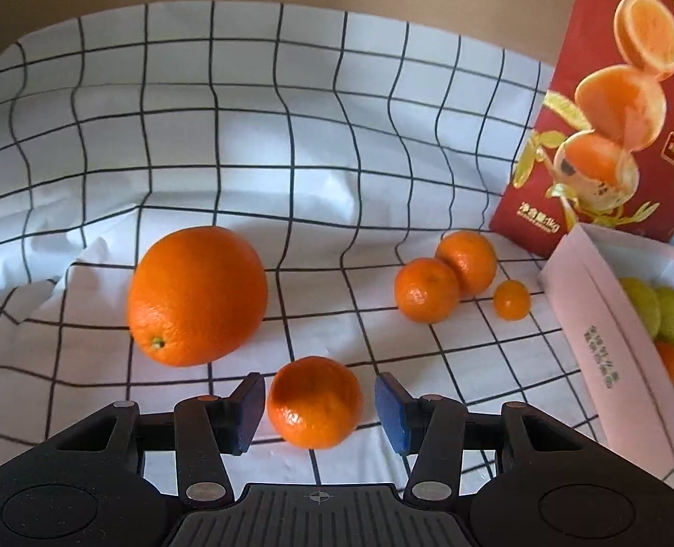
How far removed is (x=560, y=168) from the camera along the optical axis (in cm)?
27.4

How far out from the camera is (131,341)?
200mm

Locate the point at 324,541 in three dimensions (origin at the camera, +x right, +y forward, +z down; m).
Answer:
(-0.001, 0.048, 0.041)

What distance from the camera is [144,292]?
159mm

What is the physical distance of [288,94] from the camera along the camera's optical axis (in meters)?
0.251

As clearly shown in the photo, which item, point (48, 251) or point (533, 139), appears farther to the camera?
point (533, 139)

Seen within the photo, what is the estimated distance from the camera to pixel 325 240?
25.4 centimetres

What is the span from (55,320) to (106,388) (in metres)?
0.054

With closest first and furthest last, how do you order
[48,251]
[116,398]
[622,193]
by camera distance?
[116,398] → [48,251] → [622,193]

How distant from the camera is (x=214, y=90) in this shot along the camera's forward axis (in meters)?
0.223

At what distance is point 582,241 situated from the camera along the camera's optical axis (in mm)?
252

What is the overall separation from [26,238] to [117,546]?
235 mm

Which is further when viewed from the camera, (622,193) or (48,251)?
(622,193)

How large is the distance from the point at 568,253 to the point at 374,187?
164mm

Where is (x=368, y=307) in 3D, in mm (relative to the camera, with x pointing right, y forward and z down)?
(21, 250, 22)

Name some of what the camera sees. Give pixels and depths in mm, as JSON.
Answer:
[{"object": "checked cloth", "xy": [226, 164], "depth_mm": 228}]

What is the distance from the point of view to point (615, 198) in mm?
265

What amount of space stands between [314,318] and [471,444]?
159 mm
